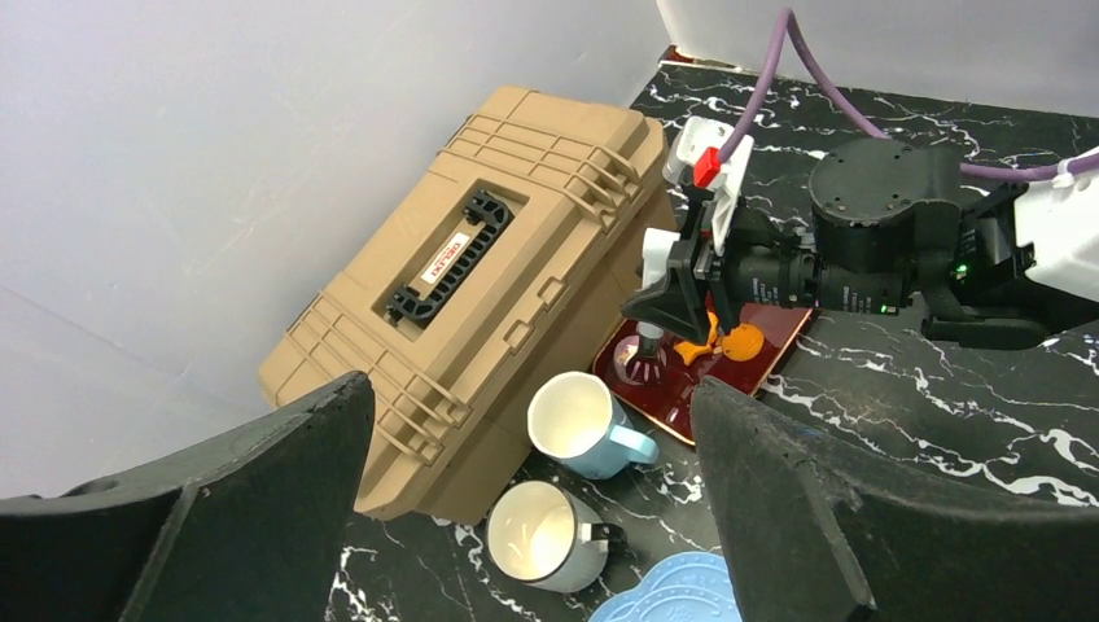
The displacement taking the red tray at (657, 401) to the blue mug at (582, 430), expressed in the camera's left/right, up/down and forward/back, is 8.6 cm to the left, 1.3 cm down and 9.2 cm back.
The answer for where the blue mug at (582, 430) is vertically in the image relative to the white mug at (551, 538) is up.
